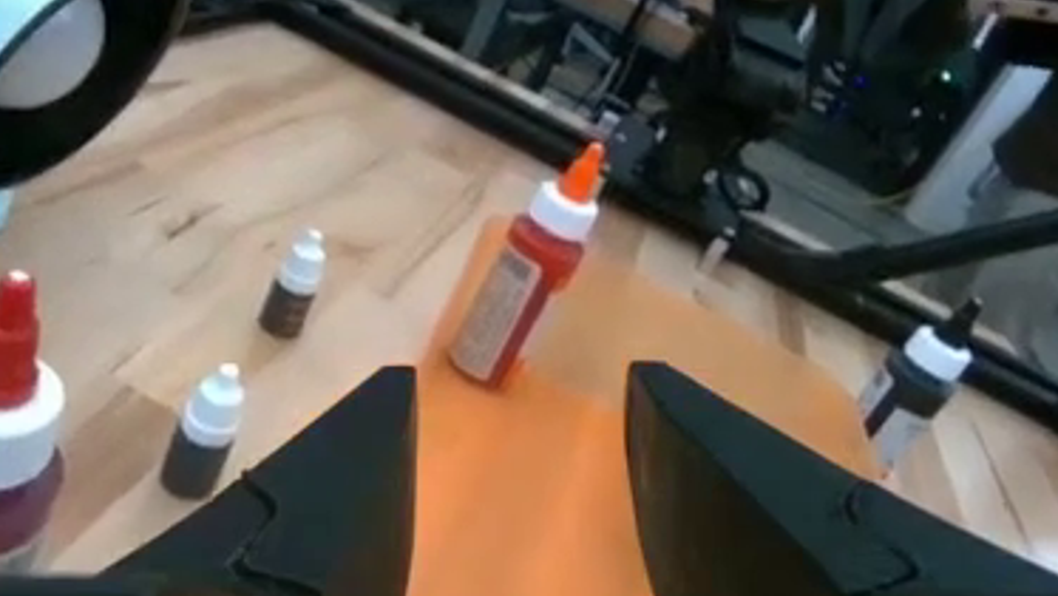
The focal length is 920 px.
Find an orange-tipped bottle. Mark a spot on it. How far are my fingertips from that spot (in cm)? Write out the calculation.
Where the fingertips would meet: at (531, 412), depth ≈ 11.0 cm
Orange-tipped bottle: at (543, 251), depth ≈ 39.5 cm
Forward = object depth − fingertip depth = 39.5 − 11.0 = 28.5 cm
Right of the fingertips ≈ 3.2 cm
Down from the fingertips ≈ -1.9 cm
Straight-line distance = √(forward² + right² + down²) = √(28.5² + 3.2² + (-1.9)²) = 28.7 cm
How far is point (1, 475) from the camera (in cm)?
17.2
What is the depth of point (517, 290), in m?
0.405
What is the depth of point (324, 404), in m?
0.372
